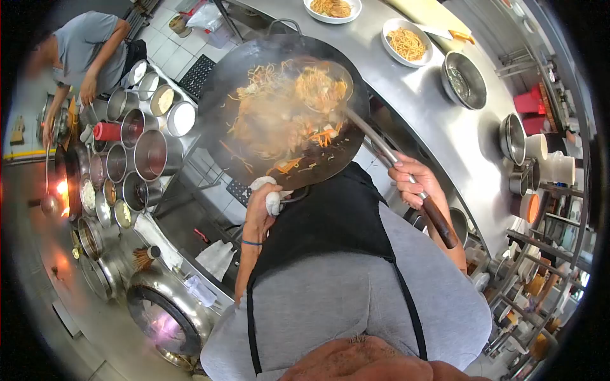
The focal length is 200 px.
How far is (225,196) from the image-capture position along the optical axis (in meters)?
1.405

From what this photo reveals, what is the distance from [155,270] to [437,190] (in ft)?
3.468

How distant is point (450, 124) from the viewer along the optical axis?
21.36 inches

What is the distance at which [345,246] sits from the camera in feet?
0.844

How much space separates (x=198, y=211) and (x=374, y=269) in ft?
3.710

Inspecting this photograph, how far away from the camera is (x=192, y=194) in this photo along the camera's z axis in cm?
126.6

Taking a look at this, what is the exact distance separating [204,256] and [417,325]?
0.778 meters

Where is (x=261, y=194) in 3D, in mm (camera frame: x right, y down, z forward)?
(-83, 22, 398)

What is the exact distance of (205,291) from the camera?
57.1cm

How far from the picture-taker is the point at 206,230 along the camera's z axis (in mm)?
905

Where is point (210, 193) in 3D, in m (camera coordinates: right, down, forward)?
(-0.727, 0.077, 1.432)

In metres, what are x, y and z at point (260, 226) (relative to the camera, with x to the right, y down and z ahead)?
(-0.090, 0.094, 0.411)

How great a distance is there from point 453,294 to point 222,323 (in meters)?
0.322

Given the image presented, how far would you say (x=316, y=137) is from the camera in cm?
51.4

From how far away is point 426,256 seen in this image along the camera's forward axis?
0.218 metres

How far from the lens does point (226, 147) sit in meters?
0.465

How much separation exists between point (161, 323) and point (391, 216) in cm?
113.4

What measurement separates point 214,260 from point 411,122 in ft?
2.974
